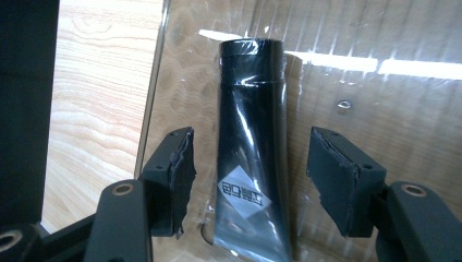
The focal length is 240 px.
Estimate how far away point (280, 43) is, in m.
0.116
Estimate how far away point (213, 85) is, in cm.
18.3
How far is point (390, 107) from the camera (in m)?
0.126
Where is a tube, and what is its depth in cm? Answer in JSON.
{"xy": [251, 158], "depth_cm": 13.1}
